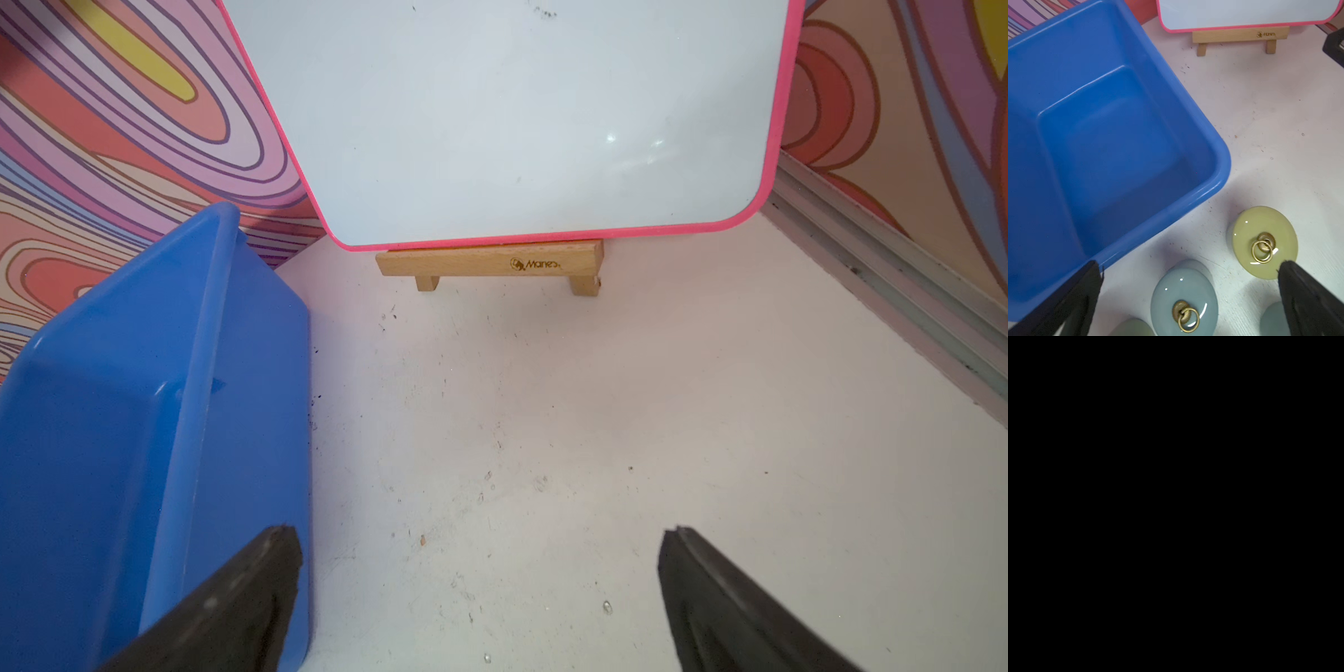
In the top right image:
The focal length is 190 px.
<question>my fingertips and the yellow canister @ (x=1265, y=241), less than 30 centimetres apart? (Y/N)</question>
<answer>Y</answer>
